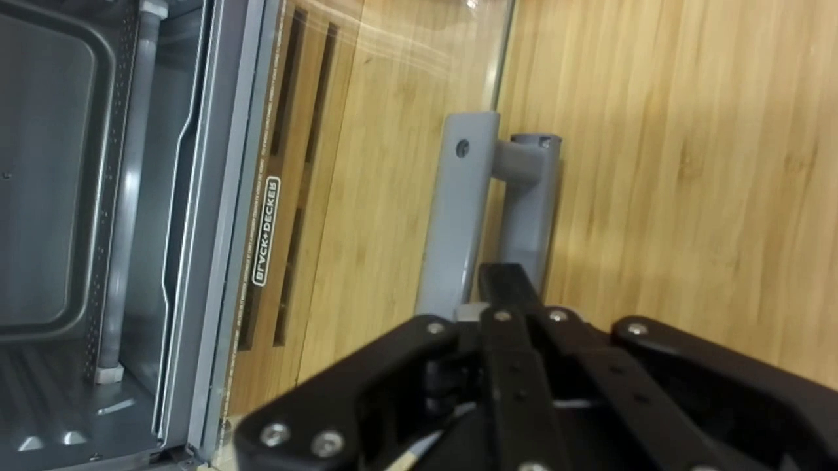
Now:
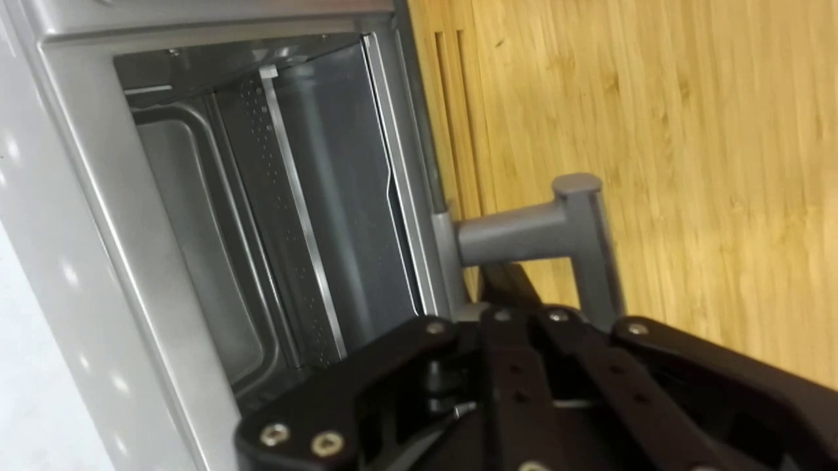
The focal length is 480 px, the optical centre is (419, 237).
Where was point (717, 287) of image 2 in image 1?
hidden
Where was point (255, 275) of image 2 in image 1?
[95, 219]
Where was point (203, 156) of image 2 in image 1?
[99, 84]
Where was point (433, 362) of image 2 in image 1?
on the gripper
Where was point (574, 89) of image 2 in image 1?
[407, 122]
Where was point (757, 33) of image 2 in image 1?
[559, 105]
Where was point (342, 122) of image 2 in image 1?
[184, 69]
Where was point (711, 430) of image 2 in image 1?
on the gripper
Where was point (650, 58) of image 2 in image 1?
[472, 107]
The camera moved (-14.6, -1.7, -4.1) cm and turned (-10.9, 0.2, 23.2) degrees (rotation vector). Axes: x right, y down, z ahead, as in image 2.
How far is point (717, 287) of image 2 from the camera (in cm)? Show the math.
In image 1: hidden, so can't triangulate
Depth by eye ≈ 30.1 cm
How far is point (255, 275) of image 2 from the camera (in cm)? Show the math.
In image 1: (95, 219)
Lens distortion: small
With the camera's turn undone = (95, 219) rotated by (10.9, -0.2, -23.2) degrees = (94, 260)
Parallax in x = 94 − 255 = -161 px
Pixels from centre = 94 − 419 = -325 px
Depth = (focal length × move right − pixels from centre × move ahead) / parallax = (480 × (-14.6) − (-325) × (-4.1)) / (-161) = (-7008 − 1332.5) / (-161) = -8340.5 / (-161) = 51.8 cm
